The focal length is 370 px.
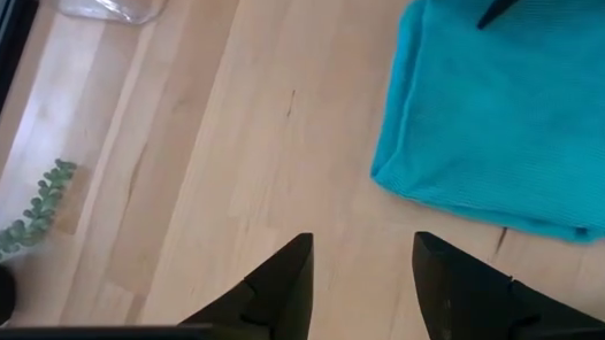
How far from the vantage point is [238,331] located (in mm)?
51

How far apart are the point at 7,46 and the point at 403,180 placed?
1.388 feet

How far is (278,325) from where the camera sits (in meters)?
0.06

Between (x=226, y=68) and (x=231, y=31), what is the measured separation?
0.03m

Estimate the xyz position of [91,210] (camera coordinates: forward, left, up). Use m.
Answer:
(0.337, 0.185, -0.036)

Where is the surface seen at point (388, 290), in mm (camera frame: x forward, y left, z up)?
(237, -56, -79)

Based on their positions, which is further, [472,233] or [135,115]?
[135,115]

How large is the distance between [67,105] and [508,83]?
1.265 ft

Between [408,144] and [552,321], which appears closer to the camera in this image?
[552,321]

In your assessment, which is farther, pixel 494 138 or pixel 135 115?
pixel 135 115

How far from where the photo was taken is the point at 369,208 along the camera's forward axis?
253 millimetres

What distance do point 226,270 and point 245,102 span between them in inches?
5.22

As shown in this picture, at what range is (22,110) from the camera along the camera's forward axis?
0.39 metres

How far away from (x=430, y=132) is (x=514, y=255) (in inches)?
3.70

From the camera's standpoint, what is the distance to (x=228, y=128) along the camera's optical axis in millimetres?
306

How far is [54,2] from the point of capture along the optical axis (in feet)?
1.35

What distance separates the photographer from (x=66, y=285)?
32.9 centimetres

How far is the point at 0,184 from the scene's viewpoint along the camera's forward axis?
1.253ft

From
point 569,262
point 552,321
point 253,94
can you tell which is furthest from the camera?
point 253,94

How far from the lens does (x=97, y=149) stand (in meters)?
0.35

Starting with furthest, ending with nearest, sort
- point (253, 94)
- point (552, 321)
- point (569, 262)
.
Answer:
point (253, 94), point (569, 262), point (552, 321)

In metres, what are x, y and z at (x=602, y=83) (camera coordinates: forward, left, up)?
(0.214, -0.181, 0.053)

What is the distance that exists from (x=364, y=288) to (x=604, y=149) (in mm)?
168
